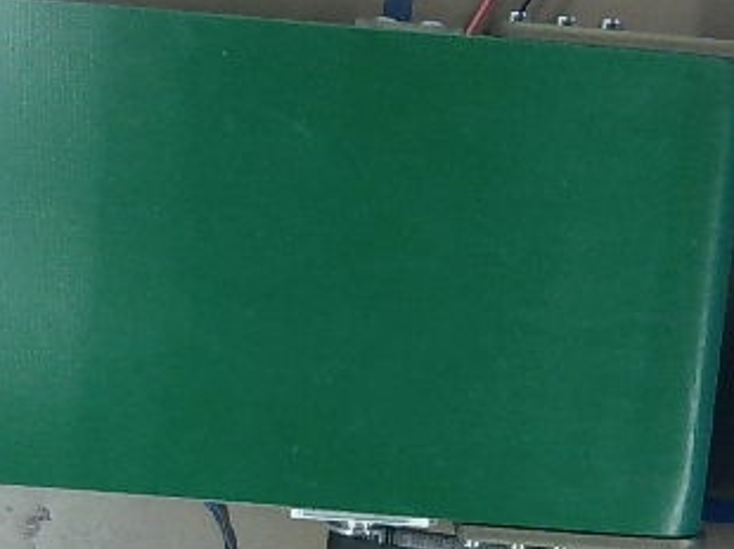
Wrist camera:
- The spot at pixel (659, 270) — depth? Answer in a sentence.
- It's about 34.1 centimeters away.
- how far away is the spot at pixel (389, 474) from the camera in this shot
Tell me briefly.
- About 34.1 centimeters.
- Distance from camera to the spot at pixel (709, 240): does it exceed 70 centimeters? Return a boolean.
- false
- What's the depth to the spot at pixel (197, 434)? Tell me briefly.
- Roughly 34.0 centimeters.
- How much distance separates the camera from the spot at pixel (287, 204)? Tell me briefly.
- Looks like 34.1 centimeters.
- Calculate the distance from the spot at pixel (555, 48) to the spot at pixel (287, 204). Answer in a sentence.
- I'd say 9.3 centimeters.
